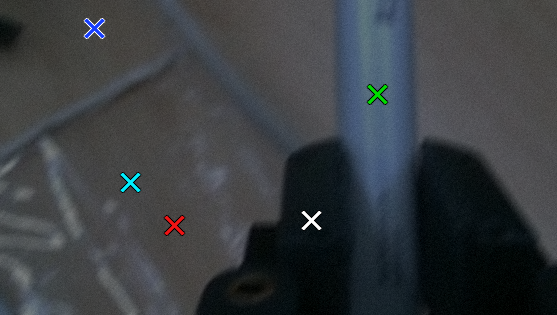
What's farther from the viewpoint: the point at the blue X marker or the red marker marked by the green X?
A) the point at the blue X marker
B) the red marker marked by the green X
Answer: A
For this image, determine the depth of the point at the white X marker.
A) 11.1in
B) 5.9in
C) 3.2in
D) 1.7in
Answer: C
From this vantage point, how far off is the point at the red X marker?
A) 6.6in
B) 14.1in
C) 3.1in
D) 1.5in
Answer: B
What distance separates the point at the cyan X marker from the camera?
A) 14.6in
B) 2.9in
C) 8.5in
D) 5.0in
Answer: A
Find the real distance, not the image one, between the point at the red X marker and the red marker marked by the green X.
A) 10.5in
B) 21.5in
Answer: A
